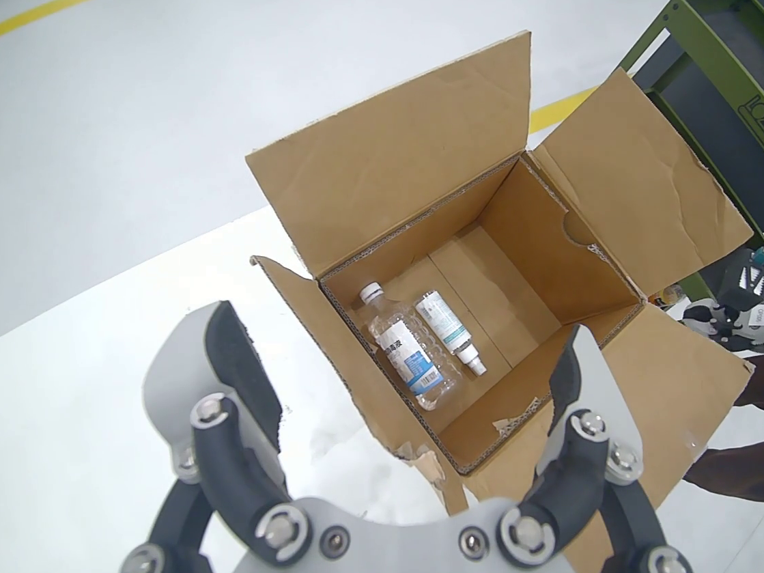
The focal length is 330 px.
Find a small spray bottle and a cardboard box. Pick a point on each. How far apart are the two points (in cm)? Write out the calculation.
Small spray bottle: at (450, 332), depth ≈ 45.8 cm
Cardboard box: at (549, 248), depth ≈ 45.0 cm
Gap in the image plane ≈ 18.0 cm
Depth gap = 45.8 - 45.0 = 0.8 cm
Total distance = √(gap in the image plane² + depth gap²) = √(18.0² + 0.8²) = 18.0 cm
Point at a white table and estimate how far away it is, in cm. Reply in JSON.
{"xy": [85, 358], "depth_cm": 39.5}
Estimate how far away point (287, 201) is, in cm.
26.0
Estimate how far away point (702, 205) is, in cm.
32.0
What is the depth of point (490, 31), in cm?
156.9
